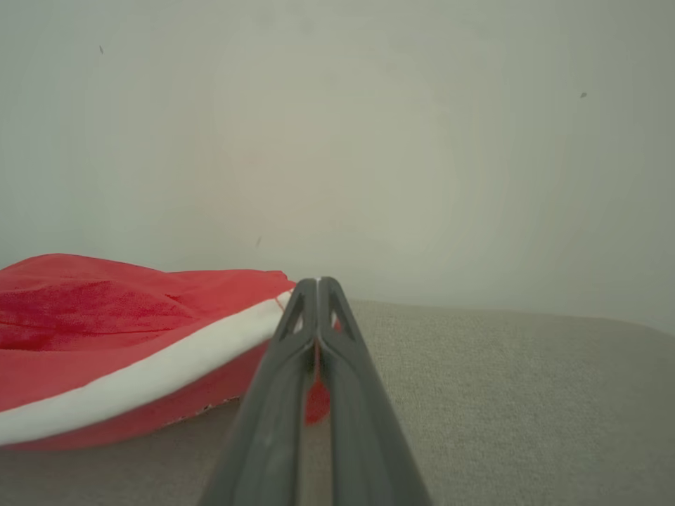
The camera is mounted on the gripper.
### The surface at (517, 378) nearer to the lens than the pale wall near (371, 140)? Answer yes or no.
Yes.

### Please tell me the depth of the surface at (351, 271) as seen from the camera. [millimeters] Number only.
520

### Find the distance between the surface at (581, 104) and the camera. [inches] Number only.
16.3

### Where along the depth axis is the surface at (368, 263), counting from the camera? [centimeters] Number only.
51.3

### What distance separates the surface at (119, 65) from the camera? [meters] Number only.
0.475

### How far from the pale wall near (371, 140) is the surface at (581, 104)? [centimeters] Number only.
24.7

